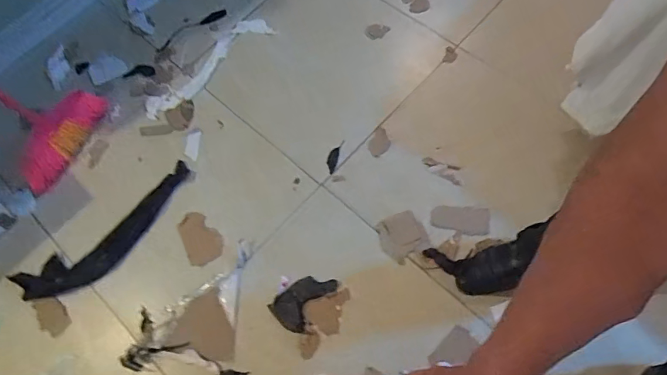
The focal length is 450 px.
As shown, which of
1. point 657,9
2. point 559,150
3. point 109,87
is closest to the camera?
point 657,9

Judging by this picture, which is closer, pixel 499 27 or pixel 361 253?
pixel 361 253

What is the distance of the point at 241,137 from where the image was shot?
1.316m

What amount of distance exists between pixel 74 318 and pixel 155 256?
0.842 feet

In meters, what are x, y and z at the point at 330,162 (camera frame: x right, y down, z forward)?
(-0.009, -0.071, 1.260)

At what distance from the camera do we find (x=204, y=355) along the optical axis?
1.081m

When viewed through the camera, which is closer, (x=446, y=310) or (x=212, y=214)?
(x=446, y=310)

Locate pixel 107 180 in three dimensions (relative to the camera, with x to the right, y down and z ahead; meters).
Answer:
(-0.658, -0.020, 1.311)

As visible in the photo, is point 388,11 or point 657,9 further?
point 388,11

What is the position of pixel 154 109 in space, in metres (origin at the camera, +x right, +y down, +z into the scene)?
(-0.536, -0.234, 1.349)

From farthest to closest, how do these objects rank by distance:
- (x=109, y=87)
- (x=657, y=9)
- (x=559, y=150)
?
(x=109, y=87), (x=559, y=150), (x=657, y=9)

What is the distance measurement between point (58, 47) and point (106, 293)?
799 mm

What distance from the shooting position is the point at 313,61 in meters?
1.376

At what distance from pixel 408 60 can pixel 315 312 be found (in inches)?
31.13

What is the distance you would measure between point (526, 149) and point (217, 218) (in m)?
0.848

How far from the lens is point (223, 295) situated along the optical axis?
1.125 meters

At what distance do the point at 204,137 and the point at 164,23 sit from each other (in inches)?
17.34

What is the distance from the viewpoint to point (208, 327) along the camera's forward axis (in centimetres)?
110.5

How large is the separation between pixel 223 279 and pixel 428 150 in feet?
2.120

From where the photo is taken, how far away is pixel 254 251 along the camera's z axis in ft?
3.788

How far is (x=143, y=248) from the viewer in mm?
1197

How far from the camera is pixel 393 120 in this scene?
128.3 centimetres

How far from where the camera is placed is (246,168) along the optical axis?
1266 mm
